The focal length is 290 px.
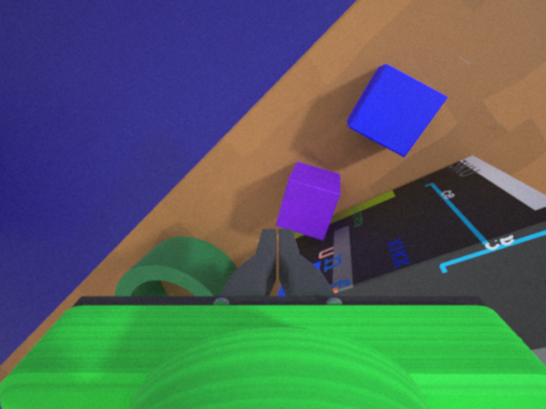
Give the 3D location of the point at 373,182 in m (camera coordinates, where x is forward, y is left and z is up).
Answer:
(0.220, -0.076, 0.016)

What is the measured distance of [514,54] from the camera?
0.174m

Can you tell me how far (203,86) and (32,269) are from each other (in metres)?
1.524

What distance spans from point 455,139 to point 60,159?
5.311 ft

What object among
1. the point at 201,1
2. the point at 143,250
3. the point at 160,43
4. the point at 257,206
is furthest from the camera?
the point at 160,43

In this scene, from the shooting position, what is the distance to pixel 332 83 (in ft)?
0.657

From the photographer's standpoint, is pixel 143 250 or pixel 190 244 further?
pixel 143 250

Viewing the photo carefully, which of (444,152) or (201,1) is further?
(201,1)

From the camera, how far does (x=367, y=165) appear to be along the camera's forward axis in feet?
0.710

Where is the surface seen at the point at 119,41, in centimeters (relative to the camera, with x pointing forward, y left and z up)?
(109.7, 57.5, 61.3)

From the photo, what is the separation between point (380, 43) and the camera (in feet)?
0.610

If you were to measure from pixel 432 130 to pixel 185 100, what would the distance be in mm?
1093

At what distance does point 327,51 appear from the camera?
0.194 m

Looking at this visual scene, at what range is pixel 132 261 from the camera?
0.301m

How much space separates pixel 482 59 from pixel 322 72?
0.097 metres

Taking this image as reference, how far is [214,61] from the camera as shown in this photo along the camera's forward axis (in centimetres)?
105.6

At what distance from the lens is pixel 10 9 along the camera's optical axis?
1137 mm
